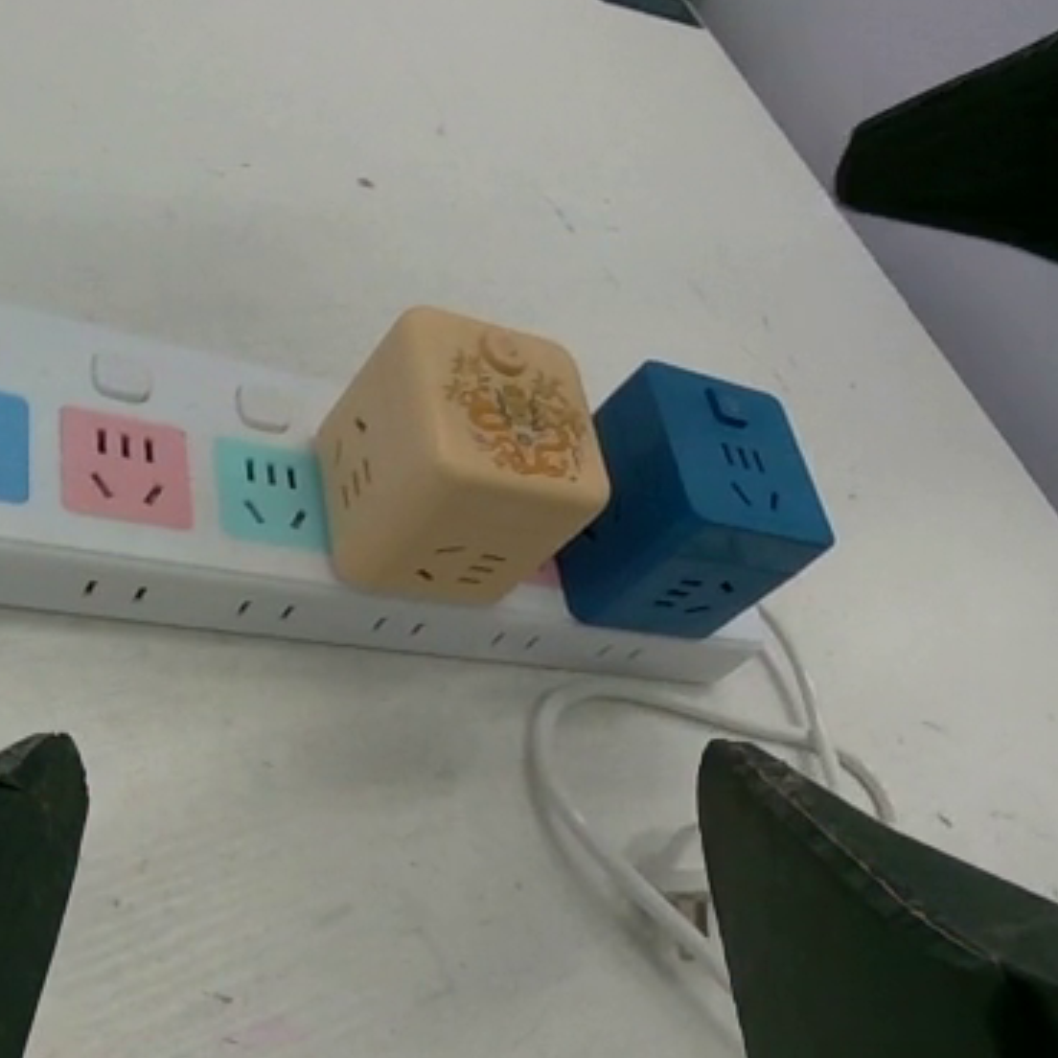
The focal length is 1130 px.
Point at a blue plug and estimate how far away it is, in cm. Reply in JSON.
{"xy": [691, 498], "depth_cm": 31.3}
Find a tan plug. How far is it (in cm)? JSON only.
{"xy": [455, 447], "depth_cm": 27.3}
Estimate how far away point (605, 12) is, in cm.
68.3
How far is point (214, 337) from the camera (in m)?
0.378
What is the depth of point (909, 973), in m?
0.083
